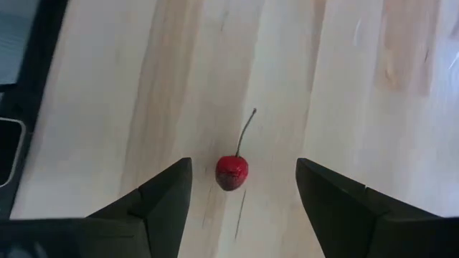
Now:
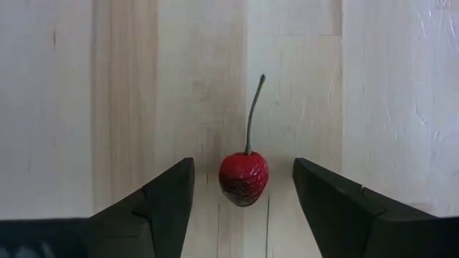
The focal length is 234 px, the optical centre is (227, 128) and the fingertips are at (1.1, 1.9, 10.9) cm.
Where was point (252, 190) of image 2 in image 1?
[236, 180]
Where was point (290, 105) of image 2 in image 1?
[270, 130]
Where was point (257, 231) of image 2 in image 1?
[234, 209]
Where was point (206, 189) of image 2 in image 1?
[204, 177]
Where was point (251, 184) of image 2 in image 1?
[236, 177]
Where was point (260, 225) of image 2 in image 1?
[237, 205]
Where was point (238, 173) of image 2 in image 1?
[228, 168]
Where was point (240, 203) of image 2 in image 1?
[226, 188]
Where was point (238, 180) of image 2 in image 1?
[227, 173]
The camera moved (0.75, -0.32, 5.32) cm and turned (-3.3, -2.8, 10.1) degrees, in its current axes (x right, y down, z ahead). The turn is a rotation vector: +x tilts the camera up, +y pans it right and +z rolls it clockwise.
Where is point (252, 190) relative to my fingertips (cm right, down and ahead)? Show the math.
Same point in image 1: (236, 180)
Lens distortion: small
Corrected for the turn = (236, 180) rotated by (3.3, 2.8, -10.1) degrees = (255, 163)
Parallax in y = 163 - 190 = -27 px
Pixels from centre = 163 - 128 = 35 px
Depth = (focal length · move down - pixels from centre · move ahead) / parallax = (234 · (-0.32) - 35 · 5.32) / (-27) = (-74.88 - 186.2) / (-27) = -261.08 / (-27) = 9.7 cm
Right of the camera = (x - centre x) · depth / focal length = (252 - 227) · 9.7 / 234 = 1.0 cm
Down from the camera = (y - centre y) · depth / focal length = (190 - 128) · 9.7 / 234 = 2.6 cm
From the fingertips = (right, down, depth) - fingertips = (1.0, 2.6, 9.7) - (1.1, 1.9, 10.9) = (-0.1, 0.7, -1.2) cm
Between the fingers? yes
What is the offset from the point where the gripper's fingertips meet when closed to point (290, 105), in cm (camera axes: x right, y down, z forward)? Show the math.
Same point in image 1: (270, 130)
Lens distortion: small
Corrected for the turn = (270, 130) rotated by (3.3, 2.8, -10.1) degrees = (280, 108)
Parallax in x = 280 - 290 = -10 px
Pixels from centre = 280 - 227 = 53 px
Depth = (focal length · move right - pixels from centre · move ahead) / parallax = (234 · 0.75 - 53 · 5.32) / (-10) = (175.5 - 281.96) / (-10) = -106.46 / (-10) = 10.6 cm
Right of the camera = (x - centre x) · depth / focal length = (290 - 227) · 10.6 / 234 = 2.9 cm
Down from the camera = (y - centre y) · depth / focal length = (105 - 128) · 10.6 / 234 = -1.0 cm
From the fingertips = (right, down, depth) - fingertips = (2.9, -1.0, 10.6) - (1.1, 1.9, 10.9) = (1.8, -2.9, -0.3) cm
Between the fingers? no
